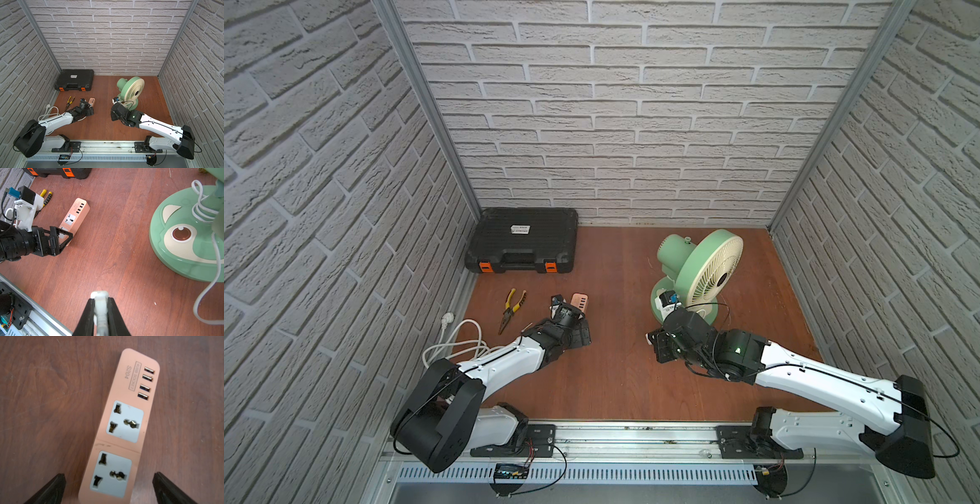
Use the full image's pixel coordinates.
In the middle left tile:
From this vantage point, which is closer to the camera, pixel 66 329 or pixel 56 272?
pixel 66 329

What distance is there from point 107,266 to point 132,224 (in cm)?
14.0

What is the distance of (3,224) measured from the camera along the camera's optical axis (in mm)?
161

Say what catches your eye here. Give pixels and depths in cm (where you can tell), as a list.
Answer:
- small white plug (99, 294): 8.8 cm
- thin white cord (217, 261)

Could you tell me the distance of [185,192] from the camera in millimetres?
259

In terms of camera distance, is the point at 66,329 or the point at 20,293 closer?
the point at 66,329

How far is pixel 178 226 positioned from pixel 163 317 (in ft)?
0.648

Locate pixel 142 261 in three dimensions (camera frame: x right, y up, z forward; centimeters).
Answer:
(7.9, -2.5, 26.3)

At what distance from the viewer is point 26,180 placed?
0.451m

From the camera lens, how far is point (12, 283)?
32.6cm

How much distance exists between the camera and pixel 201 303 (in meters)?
0.223

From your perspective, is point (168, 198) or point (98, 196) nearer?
point (168, 198)

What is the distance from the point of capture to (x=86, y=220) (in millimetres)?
331

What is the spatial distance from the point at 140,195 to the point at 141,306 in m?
0.306

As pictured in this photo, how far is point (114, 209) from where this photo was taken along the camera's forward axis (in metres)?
0.320

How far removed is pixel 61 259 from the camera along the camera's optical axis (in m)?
0.311

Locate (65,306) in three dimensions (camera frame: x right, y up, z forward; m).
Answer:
(-0.140, -0.153, 0.271)

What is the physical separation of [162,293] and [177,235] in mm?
129
